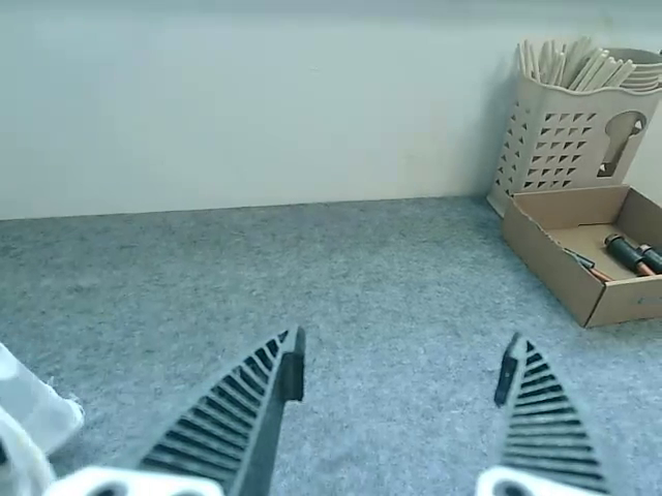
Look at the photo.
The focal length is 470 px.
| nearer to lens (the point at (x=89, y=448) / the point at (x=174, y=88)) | the point at (x=89, y=448) |
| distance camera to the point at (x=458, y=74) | 0.50 metres |
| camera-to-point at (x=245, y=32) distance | 0.44 metres |
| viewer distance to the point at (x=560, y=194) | 0.50 metres |
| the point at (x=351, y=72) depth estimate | 0.48 metres |
